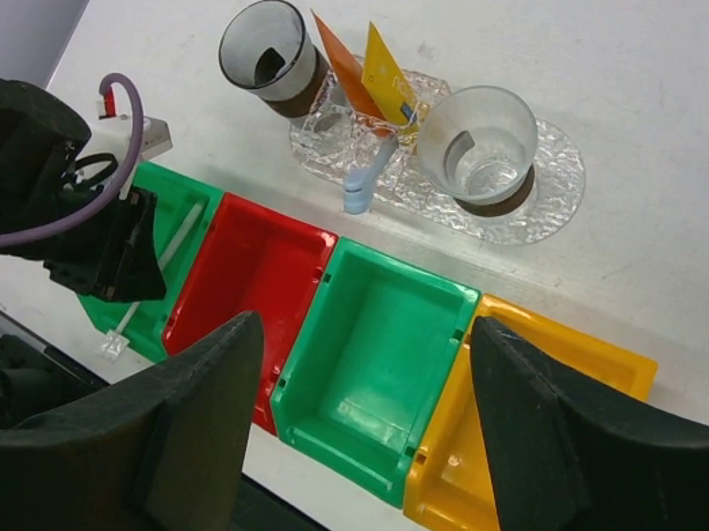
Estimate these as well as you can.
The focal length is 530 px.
Which one's nearer, the spot at pixel (693,376) or the spot at pixel (338,100)? -> That would be the spot at pixel (693,376).
Camera-to-spot at pixel (594,369) range? A rough figure will do. -> It's roughly 35 cm from the lens.
what is distance of the spot at pixel (119,433) to the camera
A rough figure will do. -> The depth is 7 cm.
Give me the depth of the spot at pixel (194,91). A rough figure will do. -> The spot at pixel (194,91) sits about 61 cm away.
Need depth of the spot at pixel (452,210) from the camera. A rough figure will do. -> The depth is 47 cm.
Next, the distance between the spot at pixel (194,91) and the spot at pixel (516,453). A rough figure will do. -> Approximately 60 cm.
